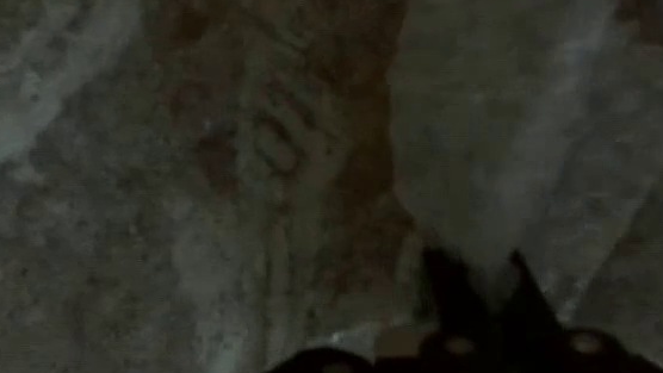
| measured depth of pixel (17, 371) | 17.3 cm |
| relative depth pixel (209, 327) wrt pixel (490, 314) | 2.6 cm |
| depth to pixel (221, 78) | 17.0 cm |
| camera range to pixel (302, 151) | 17.2 cm |
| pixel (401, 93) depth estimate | 17.2 cm |
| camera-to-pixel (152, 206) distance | 17.2 cm |
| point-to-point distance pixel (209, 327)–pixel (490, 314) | 5.8 cm |
